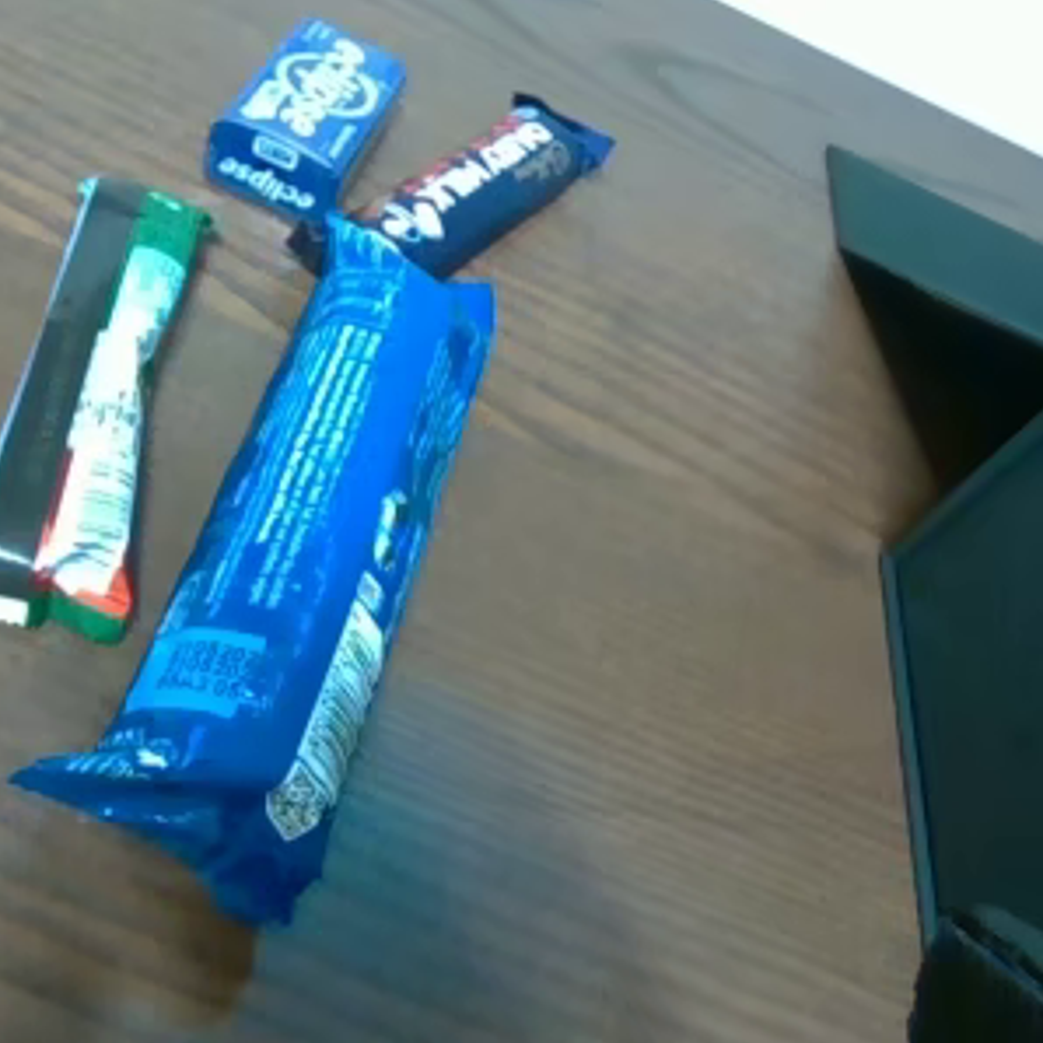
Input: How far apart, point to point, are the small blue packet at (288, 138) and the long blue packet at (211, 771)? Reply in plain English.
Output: Around 0.207 meters, point to point.
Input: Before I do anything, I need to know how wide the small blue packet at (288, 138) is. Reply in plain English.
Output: The small blue packet at (288, 138): about 0.038 meters.
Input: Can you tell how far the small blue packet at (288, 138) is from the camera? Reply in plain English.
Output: Maybe 0.323 meters.
